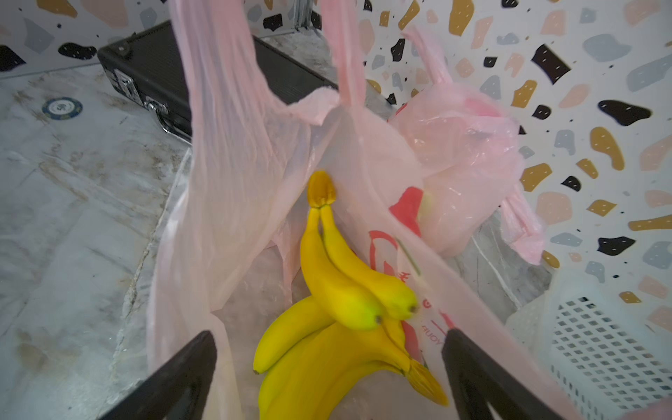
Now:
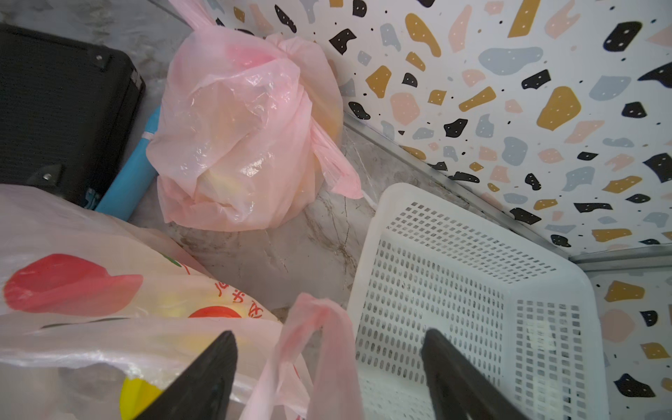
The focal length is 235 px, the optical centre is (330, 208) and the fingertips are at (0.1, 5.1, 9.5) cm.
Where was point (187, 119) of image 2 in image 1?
[419, 136]
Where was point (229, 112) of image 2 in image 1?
[455, 142]
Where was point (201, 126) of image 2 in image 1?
[430, 143]
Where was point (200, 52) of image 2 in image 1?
[444, 95]
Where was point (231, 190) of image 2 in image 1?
[428, 203]
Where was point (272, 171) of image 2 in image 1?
[475, 200]
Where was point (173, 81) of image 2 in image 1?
[419, 107]
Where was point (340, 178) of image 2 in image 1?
[523, 235]
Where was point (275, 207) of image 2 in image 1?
[461, 234]
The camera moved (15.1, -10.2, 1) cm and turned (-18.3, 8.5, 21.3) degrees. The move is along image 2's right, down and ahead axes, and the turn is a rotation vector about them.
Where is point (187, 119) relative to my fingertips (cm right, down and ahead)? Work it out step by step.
Same point in image 1: (419, 136)
Lens distortion: small
Corrected for the turn = (419, 136) rotated by (18.3, -8.5, -21.3) degrees = (343, 21)
Disparity in x = 343 - 187 = 156 px
Pixels from centre = 343 - 330 = 13 px
Depth = (focal length * move right - pixels from centre * move ahead) / disparity = (235 * 15.1 - 13 * 1) / 156 = (3548.5 - 13) / 156 = 3535.5 / 156 = 22.7 cm
Right of the camera ~ -13.9 cm
Down from the camera ~ -8.0 cm
Offset = (right, down, depth) - fingertips = (-13.9, -8.0, 22.7) - (0.1, 5.1, 9.5) = (-14.0, -13.1, 13.2) cm
Would closing now pinch that exact spot? no
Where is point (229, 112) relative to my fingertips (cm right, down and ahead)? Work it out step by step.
Same point in image 1: (455, 142)
Lens distortion: small
Corrected for the turn = (455, 142) rotated by (18.3, -8.5, -21.3) degrees = (382, 16)
Disparity in x = 382 - 229 = 153 px
Pixels from centre = 382 - 330 = 52 px
Depth = (focal length * move right - pixels from centre * move ahead) / disparity = (235 * 15.1 - 52 * 1) / 153 = (3548.5 - 52) / 153 = 3496.5 / 153 = 22.9 cm
Right of the camera ~ -9.9 cm
Down from the camera ~ -8.7 cm
Offset = (right, down, depth) - fingertips = (-9.9, -8.7, 22.9) - (0.1, 5.1, 9.5) = (-10.0, -13.8, 13.4) cm
Would closing now pinch that exact spot? no
